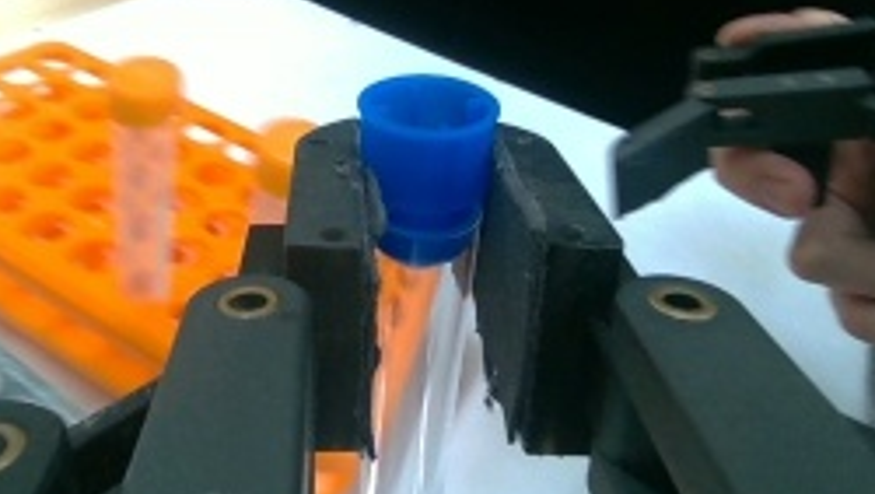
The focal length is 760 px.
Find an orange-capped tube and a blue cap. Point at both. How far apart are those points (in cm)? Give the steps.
Orange-capped tube: pixel (145, 85), depth ≈ 19.8 cm
Blue cap: pixel (435, 211), depth ≈ 10.0 cm
Difference across the image ≈ 6.9 cm
Depth difference = 19.8 - 10.0 = 9.8 cm
Total distance = sqrt(difference across the image^2 + depth difference^2) = sqrt(6.9^2 + 9.8^2) = 12.0 cm
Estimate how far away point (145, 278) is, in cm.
24.1
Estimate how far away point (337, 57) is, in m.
0.530
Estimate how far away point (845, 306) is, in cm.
25.3
